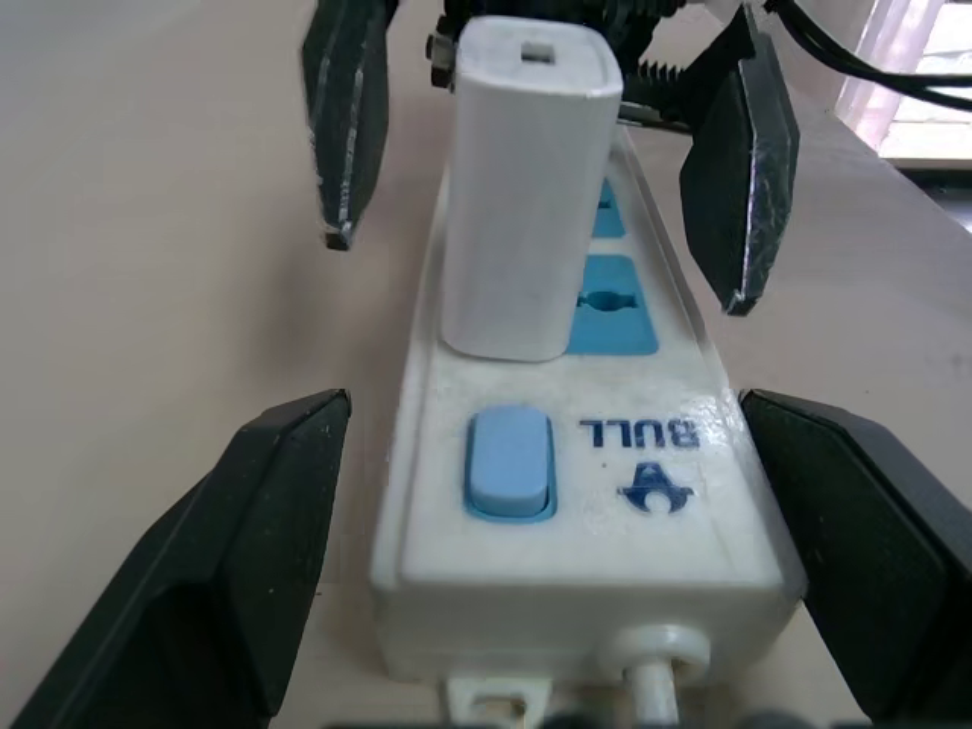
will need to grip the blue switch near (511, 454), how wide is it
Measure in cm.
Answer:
1.3 cm
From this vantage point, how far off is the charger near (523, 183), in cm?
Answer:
8.5 cm
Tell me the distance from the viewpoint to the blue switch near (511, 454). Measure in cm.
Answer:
8.5 cm
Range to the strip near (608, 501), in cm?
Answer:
8.3 cm
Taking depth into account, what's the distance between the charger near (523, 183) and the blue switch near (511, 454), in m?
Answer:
0.039 m
